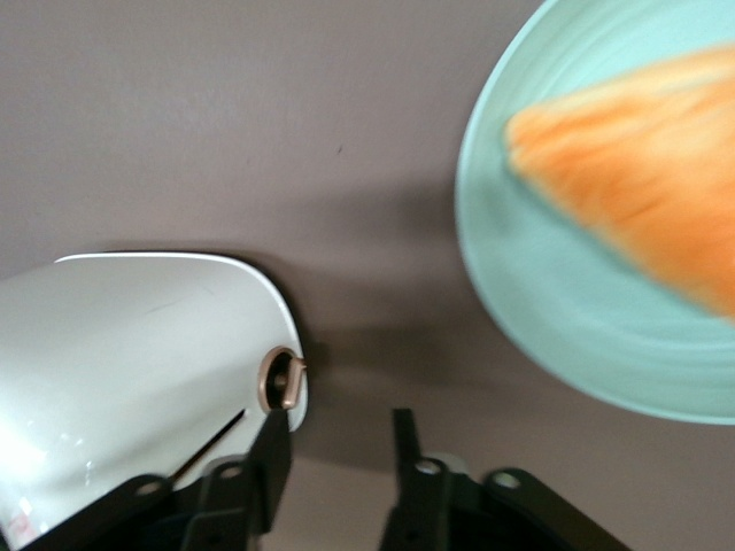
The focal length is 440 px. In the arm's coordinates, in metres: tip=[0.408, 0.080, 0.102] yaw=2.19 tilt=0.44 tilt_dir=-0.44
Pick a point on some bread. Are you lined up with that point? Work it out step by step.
Bread: pixel (632, 154)
Spot straight below the gripper: (430, 308)
Offset right in the picture ≈ 0.084 m
Offset up in the picture ≈ 0.089 m
Picture right, in the arm's axes = (cos(yaw), sin(yaw)) = (cos(2.19), sin(2.19)) = (-0.580, 0.814)
Picture up, in the arm's axes = (-sin(yaw), cos(yaw)) = (-0.814, -0.580)
Move = offset right · picture right + offset up · picture up = 0.084 · (-0.580, 0.814) + 0.089 · (-0.814, -0.580) = (-0.121, 0.017) m
Goal = tip + move = (0.408, 0.080) + (-0.121, 0.017) = (0.287, 0.097) m
Length of the move = √((-0.121)² + 0.017²) = 0.122 m
Lined up (within 0.02 m)? 0.122 ≥ 0.02, so no
